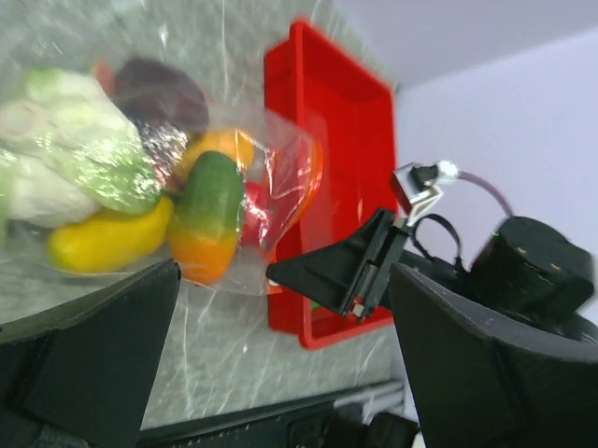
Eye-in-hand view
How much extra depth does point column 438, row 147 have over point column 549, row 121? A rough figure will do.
About 14 centimeters
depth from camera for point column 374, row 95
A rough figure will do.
About 69 centimeters
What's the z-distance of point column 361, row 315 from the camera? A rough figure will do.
About 29 centimeters
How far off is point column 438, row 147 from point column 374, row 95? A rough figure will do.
About 26 centimeters
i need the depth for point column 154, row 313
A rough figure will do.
About 12 centimeters
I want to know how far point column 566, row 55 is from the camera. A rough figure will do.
About 72 centimeters
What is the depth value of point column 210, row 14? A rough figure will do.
About 47 centimeters
